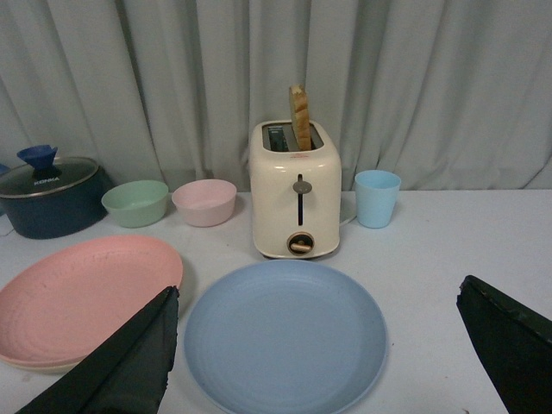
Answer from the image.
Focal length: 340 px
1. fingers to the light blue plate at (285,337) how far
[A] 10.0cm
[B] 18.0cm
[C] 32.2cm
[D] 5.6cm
C
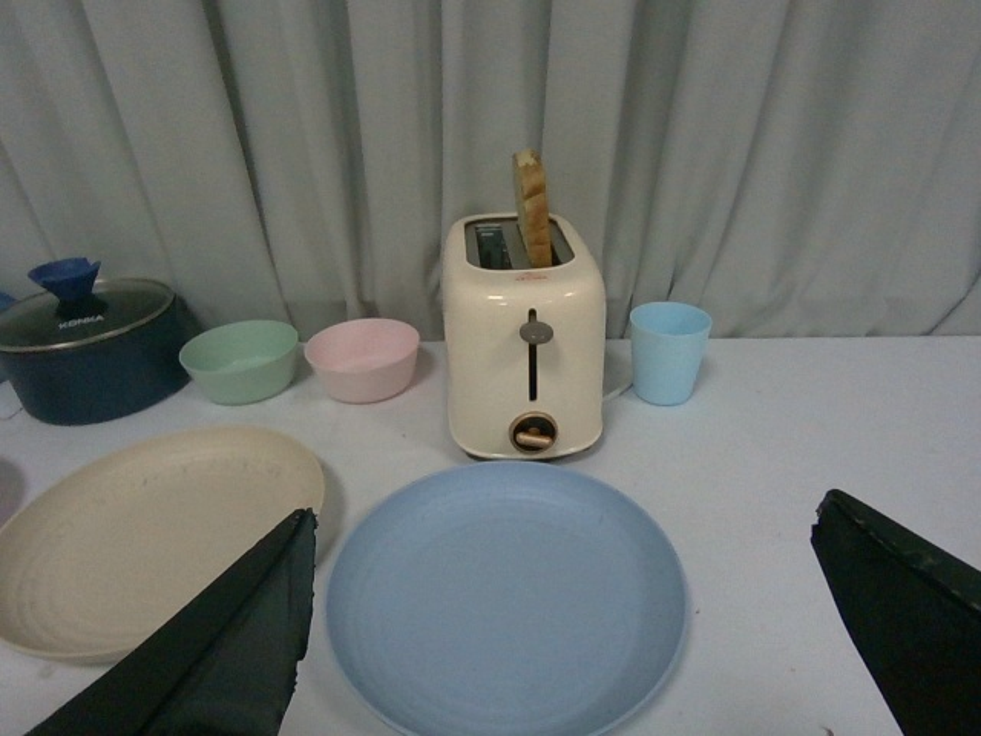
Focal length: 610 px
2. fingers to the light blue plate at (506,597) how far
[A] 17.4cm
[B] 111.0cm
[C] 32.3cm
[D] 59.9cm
C
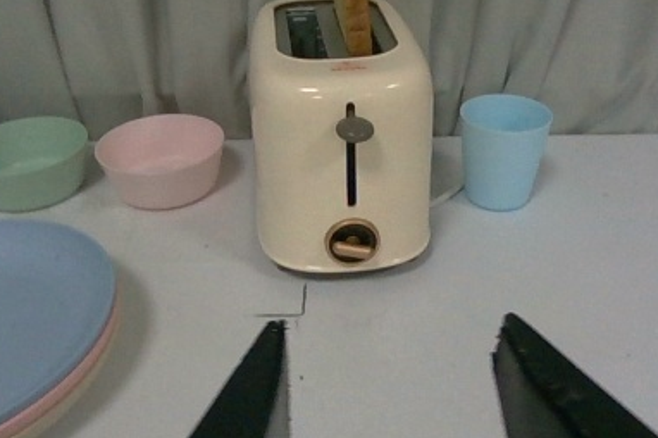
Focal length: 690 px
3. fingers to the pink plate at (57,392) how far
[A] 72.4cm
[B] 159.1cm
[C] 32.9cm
C
